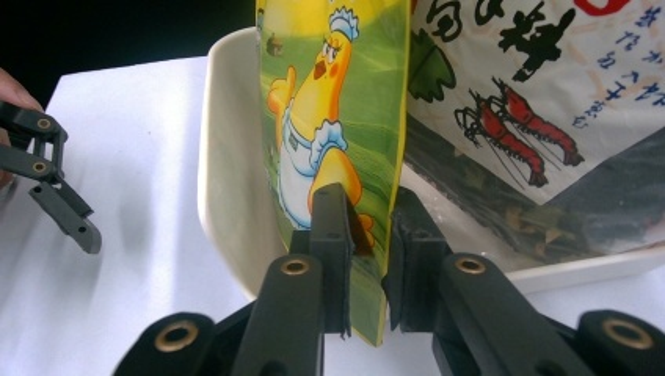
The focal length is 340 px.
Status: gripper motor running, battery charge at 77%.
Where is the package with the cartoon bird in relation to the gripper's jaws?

Between the two jaws

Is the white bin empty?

No, there is packaging inside the bin.

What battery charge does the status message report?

The battery charge is reported as 77%.

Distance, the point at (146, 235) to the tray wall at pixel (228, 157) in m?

Approximately 0.110 m.

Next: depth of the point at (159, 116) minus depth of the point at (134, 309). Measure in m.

0.098 m farther.

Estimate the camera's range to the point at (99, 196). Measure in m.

About 0.232 m.

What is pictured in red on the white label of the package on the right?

Red shrimp or crayfish-like creatures are pictured on the label.

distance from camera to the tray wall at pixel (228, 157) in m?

It's roughly 0.142 m from the lens.

